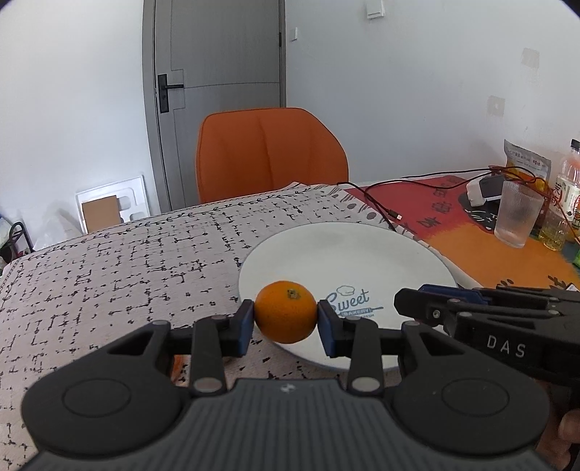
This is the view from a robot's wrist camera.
depth at the spot at pixel (344, 193):
487 mm.
orange chair (x, y):
(270, 152)
3D distance between the white plate at pixel (344, 249) and the spot at pixel (304, 134):
591 mm.
the spot at pixel (350, 199) depth estimate:
467 mm.
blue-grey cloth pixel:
Not visible.
